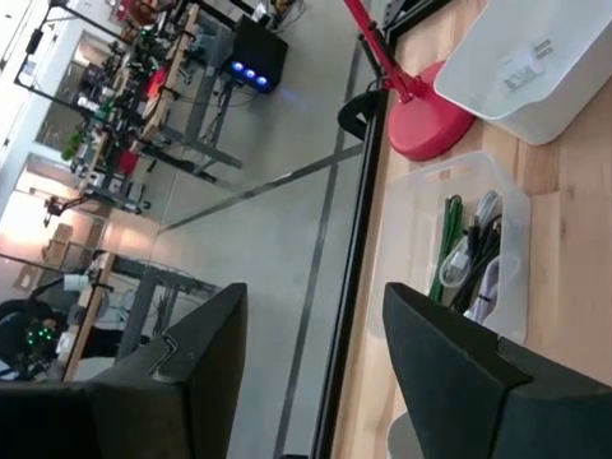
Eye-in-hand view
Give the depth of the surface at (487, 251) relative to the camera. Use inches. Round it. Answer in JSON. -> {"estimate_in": 18}
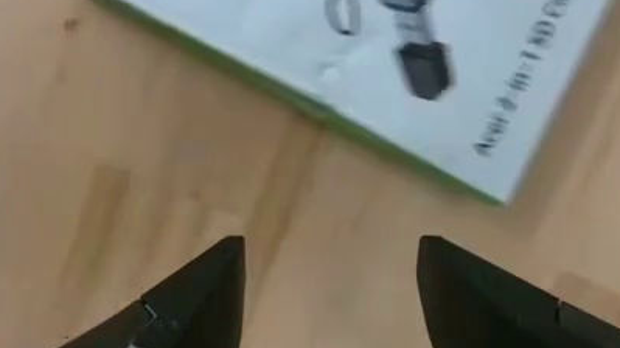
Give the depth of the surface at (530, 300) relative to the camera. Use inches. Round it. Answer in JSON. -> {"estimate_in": 3}
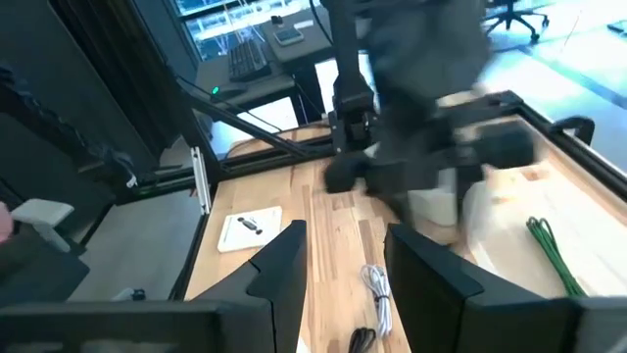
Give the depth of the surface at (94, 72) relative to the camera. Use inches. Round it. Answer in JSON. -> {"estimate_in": 91}
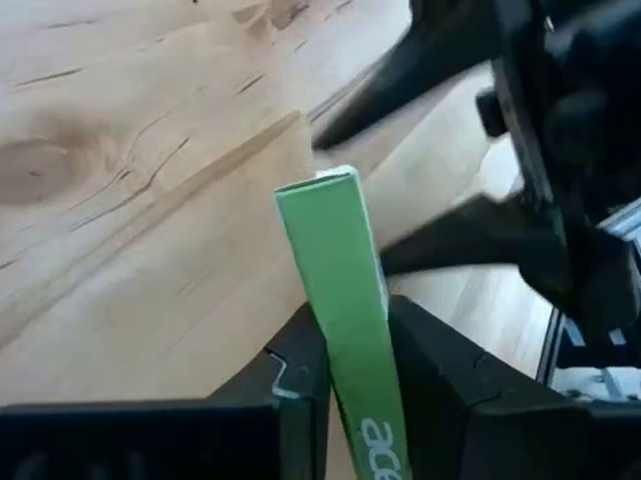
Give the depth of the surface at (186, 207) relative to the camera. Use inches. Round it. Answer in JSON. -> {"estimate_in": 6}
